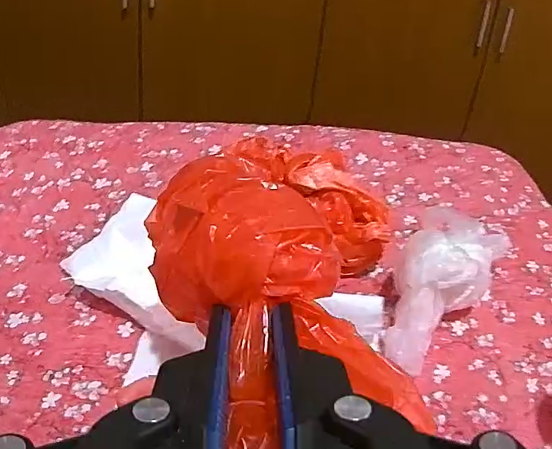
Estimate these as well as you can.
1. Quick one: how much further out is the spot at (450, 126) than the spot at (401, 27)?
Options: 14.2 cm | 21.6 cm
14.2 cm
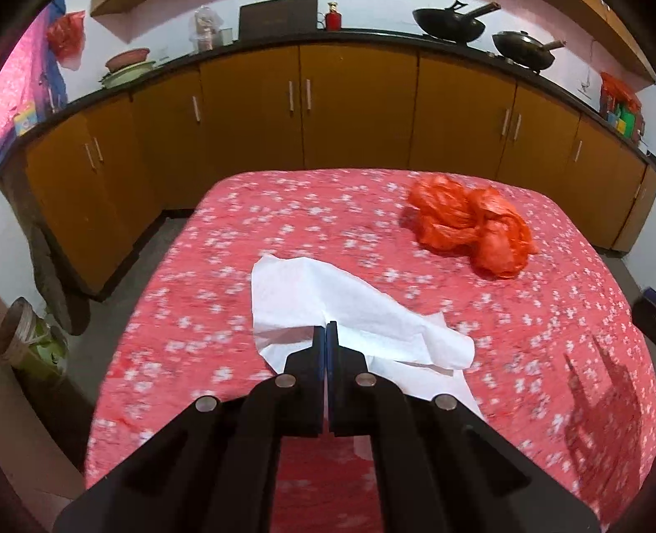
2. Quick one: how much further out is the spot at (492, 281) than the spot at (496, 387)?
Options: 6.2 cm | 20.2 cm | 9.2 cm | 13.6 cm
6.2 cm
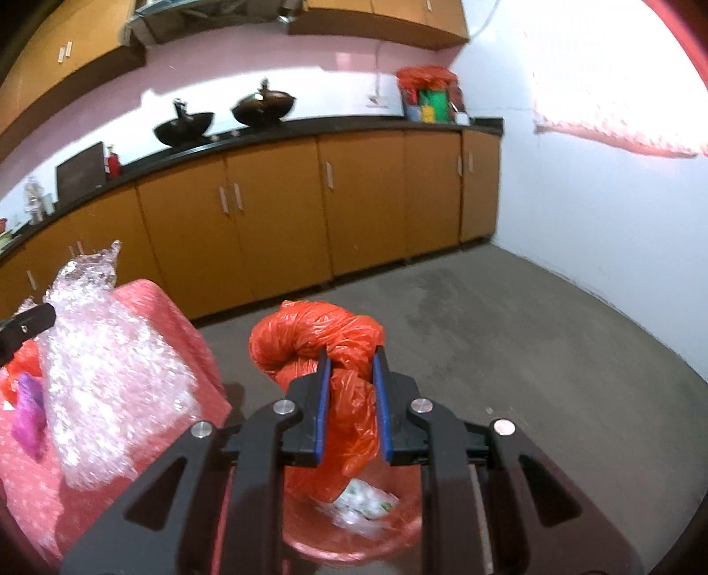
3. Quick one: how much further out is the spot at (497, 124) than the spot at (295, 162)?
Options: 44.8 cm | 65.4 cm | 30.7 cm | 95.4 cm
30.7 cm
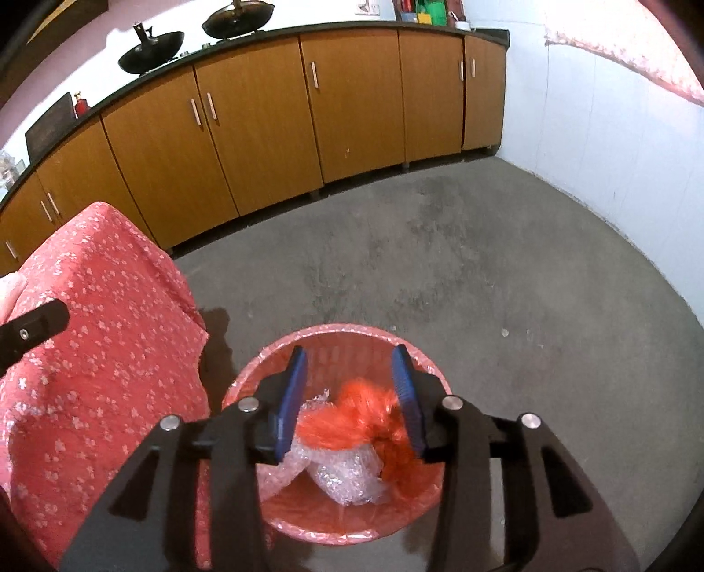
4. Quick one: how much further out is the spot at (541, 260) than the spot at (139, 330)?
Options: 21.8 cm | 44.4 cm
44.4 cm
